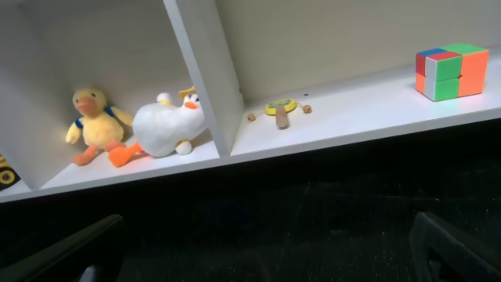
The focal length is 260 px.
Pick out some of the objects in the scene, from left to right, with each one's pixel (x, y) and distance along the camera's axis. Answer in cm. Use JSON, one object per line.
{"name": "yellow plush duck", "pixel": [101, 129], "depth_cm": 44.1}
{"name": "white plush duck", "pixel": [160, 128], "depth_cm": 34.5}
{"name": "yellow rattle drum", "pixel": [279, 109], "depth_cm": 38.4}
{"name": "colorful puzzle cube", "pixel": [457, 70], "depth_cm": 28.3}

